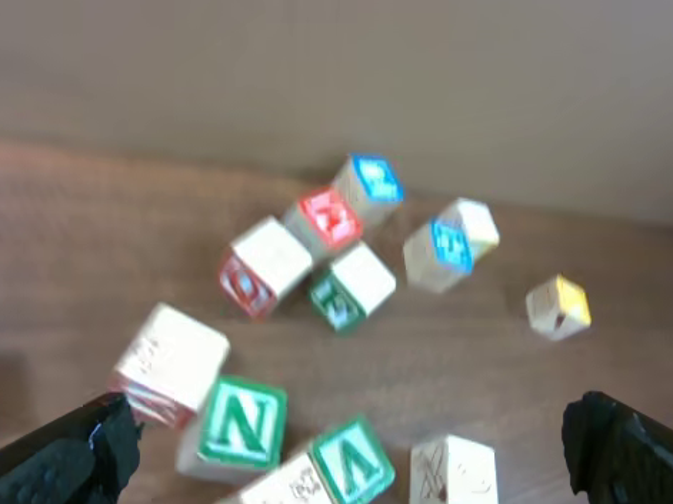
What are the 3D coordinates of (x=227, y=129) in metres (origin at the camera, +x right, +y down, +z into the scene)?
(-0.059, -0.067, 0.255)

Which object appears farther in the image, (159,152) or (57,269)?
(159,152)

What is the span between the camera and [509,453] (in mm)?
266

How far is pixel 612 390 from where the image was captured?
1.137 ft

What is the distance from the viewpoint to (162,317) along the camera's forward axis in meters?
0.177

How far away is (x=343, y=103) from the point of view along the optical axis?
26.1 cm

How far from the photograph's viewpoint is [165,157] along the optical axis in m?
0.257

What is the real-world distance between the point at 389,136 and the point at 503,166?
122 millimetres

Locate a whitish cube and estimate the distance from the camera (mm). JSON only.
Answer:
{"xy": [450, 471], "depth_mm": 205}

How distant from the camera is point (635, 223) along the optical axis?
55.4 centimetres

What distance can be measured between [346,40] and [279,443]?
18.3 centimetres

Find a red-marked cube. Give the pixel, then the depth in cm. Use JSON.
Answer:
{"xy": [172, 364], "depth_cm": 17.1}

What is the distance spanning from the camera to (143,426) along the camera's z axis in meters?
0.185

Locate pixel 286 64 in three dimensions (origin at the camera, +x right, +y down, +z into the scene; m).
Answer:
(-0.024, -0.092, 0.229)

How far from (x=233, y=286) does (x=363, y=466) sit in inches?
3.91

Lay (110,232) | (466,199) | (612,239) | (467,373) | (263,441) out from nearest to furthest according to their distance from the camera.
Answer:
(263,441) < (110,232) < (467,373) < (466,199) < (612,239)

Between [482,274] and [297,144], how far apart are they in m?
0.169

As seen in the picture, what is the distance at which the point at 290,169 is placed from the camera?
297 mm

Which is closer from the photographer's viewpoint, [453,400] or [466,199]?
[453,400]
